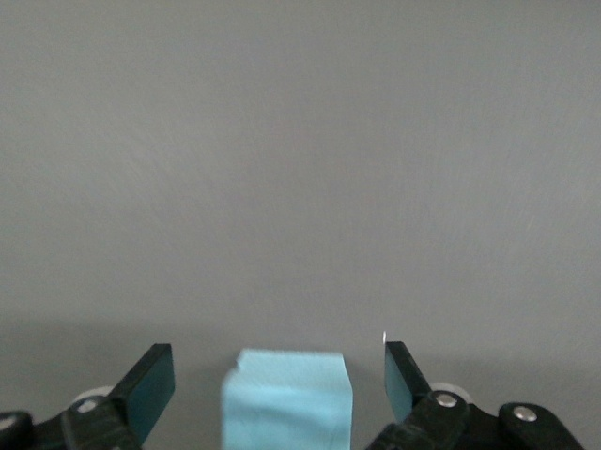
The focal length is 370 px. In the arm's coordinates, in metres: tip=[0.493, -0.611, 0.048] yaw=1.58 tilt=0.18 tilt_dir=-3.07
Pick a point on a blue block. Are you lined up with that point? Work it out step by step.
Blue block: at (286, 398)
Where the gripper would land: (287, 342)
Error right in the picture ≈ 0.002 m
Error up in the picture ≈ -0.023 m
Picture right, in the arm's axes = (cos(yaw), sin(yaw)) = (cos(1.58), sin(1.58)) = (-0.009, 1.000)
Picture up, in the arm's axes = (-sin(yaw), cos(yaw)) = (-1.000, -0.009)
Move = error right × picture right + error up × picture up = 0.002 × (-0.009, 1.000) + (-0.023) × (-1.000, -0.009) = (0.023, 0.002) m
New position = tip + move = (0.493, -0.611) + (0.023, 0.002) = (0.516, -0.609) m
Length of the move = √(0.023² + 0.002²) = 0.023 m
Lined up (within 0.02 m)? 0.023 ≥ 0.02, so no
